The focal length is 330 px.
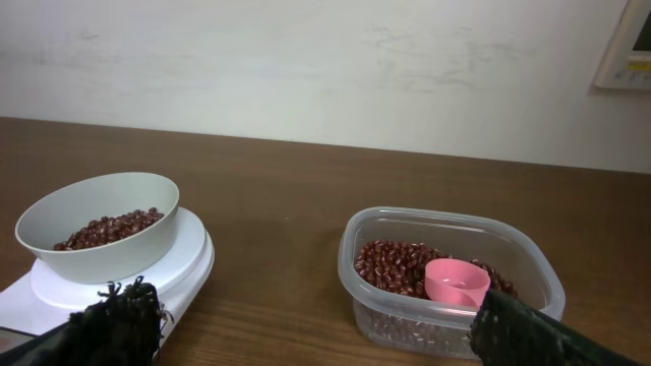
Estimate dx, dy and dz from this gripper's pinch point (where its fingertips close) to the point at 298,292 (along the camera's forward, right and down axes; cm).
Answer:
(22.2, -2.3, 7.1)

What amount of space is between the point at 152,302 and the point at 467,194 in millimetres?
470

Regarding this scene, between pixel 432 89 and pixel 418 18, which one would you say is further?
pixel 432 89

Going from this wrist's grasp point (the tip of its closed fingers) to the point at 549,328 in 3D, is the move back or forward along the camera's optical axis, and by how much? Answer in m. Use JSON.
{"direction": "back", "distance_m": 0.025}

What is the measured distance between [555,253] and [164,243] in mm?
418

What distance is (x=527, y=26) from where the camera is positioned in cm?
48.8

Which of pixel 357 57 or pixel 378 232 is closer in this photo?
pixel 378 232

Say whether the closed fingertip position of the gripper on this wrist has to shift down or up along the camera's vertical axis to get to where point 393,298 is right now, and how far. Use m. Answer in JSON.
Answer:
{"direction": "down", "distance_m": 0.043}

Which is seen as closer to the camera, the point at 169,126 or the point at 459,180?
the point at 459,180

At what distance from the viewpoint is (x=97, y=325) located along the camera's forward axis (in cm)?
7.1

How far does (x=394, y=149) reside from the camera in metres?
0.61

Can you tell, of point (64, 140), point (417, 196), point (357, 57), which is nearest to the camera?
point (417, 196)

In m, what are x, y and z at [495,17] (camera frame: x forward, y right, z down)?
(0.490, 0.259, -0.247)

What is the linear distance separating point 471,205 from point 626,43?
320 millimetres

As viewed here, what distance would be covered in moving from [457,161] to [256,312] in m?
0.44

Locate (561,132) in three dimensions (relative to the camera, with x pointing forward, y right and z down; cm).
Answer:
(55.3, 40.4, -8.4)

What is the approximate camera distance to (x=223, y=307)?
299mm

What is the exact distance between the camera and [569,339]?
0.07m

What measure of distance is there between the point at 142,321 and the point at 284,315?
220mm

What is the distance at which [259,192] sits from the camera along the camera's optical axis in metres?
0.47

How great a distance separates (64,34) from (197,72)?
261 millimetres

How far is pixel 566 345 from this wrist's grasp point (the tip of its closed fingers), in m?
0.06

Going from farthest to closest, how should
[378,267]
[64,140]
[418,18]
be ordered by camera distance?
[64,140]
[418,18]
[378,267]

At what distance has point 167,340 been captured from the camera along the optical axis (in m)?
0.27

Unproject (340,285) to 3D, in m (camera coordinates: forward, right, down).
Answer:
(0.326, 0.017, 0.101)

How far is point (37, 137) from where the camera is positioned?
62.3 cm

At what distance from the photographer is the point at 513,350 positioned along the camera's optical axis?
80 millimetres
